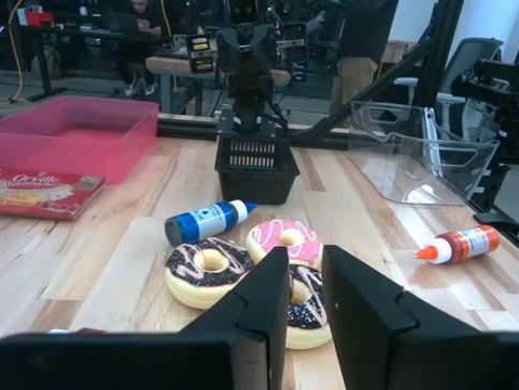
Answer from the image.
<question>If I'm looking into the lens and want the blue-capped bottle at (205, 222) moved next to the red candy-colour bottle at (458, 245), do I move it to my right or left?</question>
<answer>left</answer>
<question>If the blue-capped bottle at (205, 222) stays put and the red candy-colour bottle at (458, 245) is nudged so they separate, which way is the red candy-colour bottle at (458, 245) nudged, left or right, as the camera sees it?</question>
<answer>right</answer>
